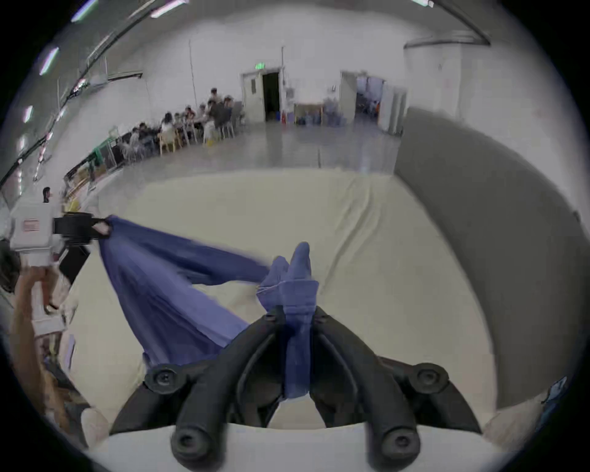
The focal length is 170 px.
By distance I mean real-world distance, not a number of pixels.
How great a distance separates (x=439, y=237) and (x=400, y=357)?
0.58 meters

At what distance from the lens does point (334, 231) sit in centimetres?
65.9

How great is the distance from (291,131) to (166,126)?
357.0 cm

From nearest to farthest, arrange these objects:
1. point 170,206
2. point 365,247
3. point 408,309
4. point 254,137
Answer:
1. point 408,309
2. point 365,247
3. point 170,206
4. point 254,137

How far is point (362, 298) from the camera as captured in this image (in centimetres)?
46.5

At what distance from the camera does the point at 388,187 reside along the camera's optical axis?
91.3 centimetres

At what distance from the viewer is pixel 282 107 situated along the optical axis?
511.9 centimetres

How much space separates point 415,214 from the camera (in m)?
0.73

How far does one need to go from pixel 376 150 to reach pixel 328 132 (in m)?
1.75

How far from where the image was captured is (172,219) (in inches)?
29.37

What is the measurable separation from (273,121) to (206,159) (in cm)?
438.6

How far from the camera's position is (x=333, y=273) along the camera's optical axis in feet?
1.74

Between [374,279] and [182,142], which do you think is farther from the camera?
[182,142]

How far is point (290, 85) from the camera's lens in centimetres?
462.9

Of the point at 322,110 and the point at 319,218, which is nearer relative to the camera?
the point at 319,218

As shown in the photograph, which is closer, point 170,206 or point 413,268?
point 413,268

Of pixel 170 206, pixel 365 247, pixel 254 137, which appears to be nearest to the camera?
pixel 365 247

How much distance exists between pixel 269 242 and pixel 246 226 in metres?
0.14

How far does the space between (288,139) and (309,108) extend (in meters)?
2.46

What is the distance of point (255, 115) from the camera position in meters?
5.49

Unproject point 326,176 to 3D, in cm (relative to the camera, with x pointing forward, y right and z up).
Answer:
(99.7, 18.6, 35.6)

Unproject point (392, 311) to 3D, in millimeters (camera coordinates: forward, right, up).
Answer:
(427, 283, -219)

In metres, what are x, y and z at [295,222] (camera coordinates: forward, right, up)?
(0.699, 0.002, 0.056)
